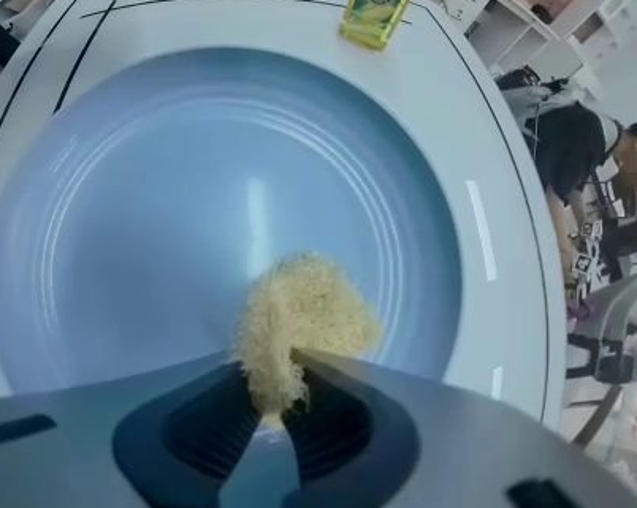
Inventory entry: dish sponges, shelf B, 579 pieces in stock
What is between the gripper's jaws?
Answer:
a frizzy, pale yellow sponge
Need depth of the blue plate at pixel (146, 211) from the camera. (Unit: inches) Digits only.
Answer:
4.3
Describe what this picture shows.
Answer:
A gripper holds a frizzy, pale yellow sponge over a blue plate on a white surface, with a yellow-green object near the top and a person in dark clothes in the background.
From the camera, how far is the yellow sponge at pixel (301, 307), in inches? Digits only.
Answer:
4.5
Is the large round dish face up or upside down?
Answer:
It is face up, with its inside showing.
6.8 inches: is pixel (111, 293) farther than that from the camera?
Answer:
no
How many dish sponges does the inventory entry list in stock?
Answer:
579 pieces
